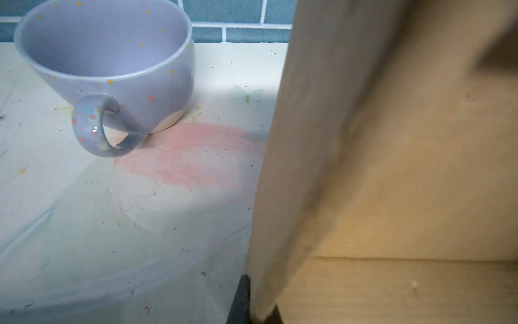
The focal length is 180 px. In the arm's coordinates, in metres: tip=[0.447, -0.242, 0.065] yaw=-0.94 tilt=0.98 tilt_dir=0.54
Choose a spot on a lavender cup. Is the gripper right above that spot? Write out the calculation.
Lavender cup: pixel (110, 52)
Where the gripper would land: (240, 284)
Error right in the image ≈ -0.140 m
Error up in the image ≈ 0.194 m
Image right, in the arm's axes = (cos(yaw), sin(yaw)) = (cos(-0.94), sin(-0.94)) = (0.590, -0.808)
Image up, in the arm's axes = (-sin(yaw), cos(yaw)) = (0.808, 0.590)
Move = error right * image right + error up * image up = -0.140 * (0.590, -0.808) + 0.194 * (0.808, 0.590) = (0.074, 0.228) m
Goal = tip + move = (0.447, -0.242) + (0.074, 0.228) = (0.521, -0.014) m
Distance to move = sqrt(0.074^2 + 0.228^2) = 0.240 m
Lined up (within 0.02 m)? 0.240 >= 0.02, so no
